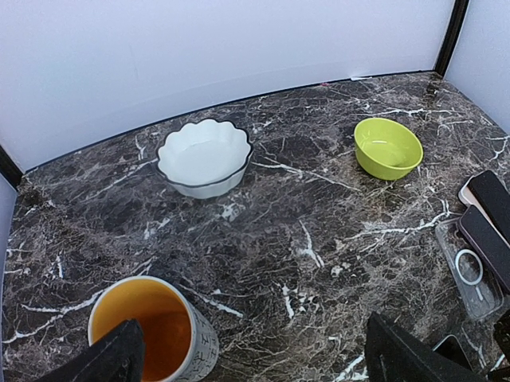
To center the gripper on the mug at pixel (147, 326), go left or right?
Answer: left
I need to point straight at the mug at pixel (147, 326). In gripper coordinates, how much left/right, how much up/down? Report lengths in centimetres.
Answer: 11 centimetres left and 14 centimetres down
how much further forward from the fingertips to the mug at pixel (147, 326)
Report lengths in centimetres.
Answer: 11 centimetres
